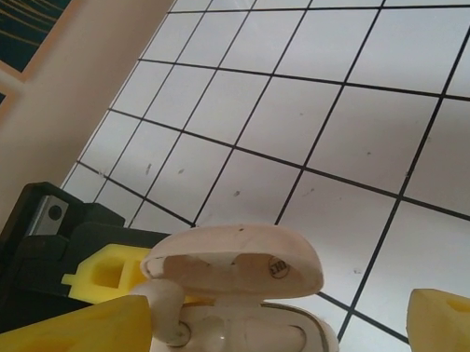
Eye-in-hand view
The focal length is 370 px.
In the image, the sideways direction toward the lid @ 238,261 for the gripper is left.
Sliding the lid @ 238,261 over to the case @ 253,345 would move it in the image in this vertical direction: down.
